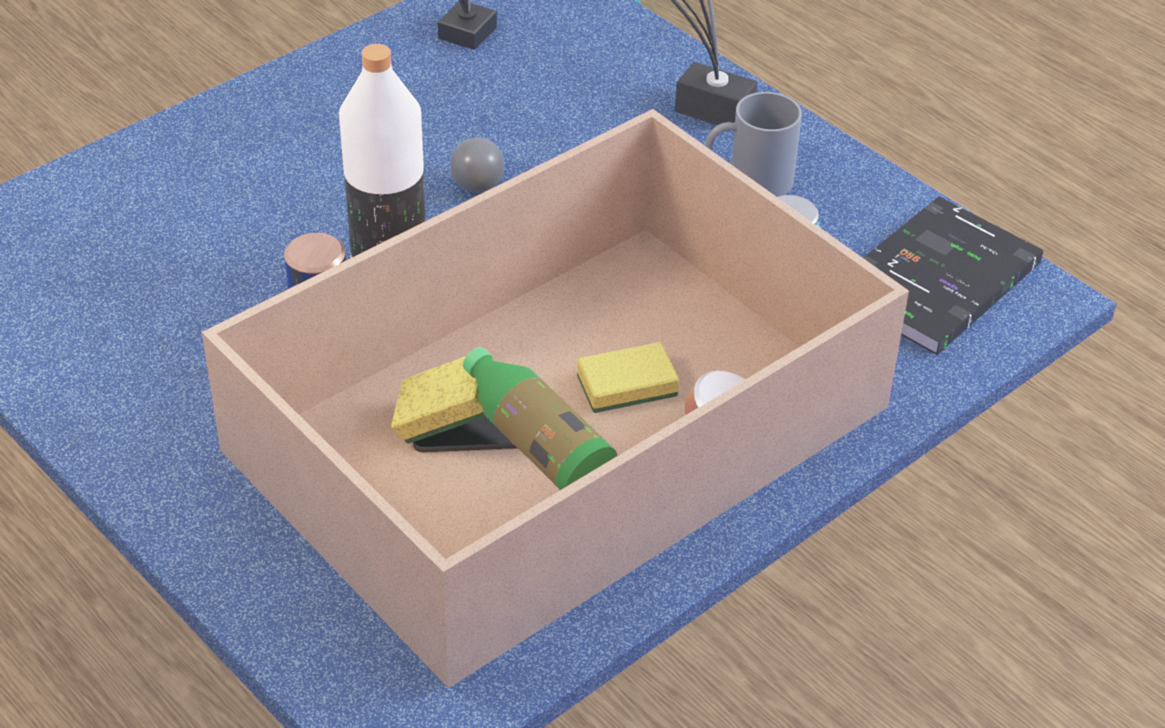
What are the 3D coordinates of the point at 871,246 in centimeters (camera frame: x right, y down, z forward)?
(34.4, -14.0, 234.0)

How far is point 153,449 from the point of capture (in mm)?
2077

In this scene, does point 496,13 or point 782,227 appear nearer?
point 782,227

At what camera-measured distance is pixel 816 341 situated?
1968mm

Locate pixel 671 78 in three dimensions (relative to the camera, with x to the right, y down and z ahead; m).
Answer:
(0.116, -0.375, 2.577)

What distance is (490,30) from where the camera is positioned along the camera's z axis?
2.635 meters

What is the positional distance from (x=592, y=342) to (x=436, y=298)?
0.603ft

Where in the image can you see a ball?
(477, 165)

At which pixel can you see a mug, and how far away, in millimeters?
[764, 139], 2337 millimeters

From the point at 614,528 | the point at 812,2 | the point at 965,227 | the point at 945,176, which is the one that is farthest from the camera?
the point at 812,2

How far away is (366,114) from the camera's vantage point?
2088 millimetres

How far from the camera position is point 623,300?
225.6 centimetres

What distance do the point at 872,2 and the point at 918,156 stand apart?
0.559 m

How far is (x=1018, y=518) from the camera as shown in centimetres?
328.3

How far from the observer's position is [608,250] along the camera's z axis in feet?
7.610

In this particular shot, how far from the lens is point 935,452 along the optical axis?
11.119ft

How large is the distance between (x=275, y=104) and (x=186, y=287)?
36.1cm

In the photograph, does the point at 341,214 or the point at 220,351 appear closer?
the point at 220,351

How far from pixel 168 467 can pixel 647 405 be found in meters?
0.514
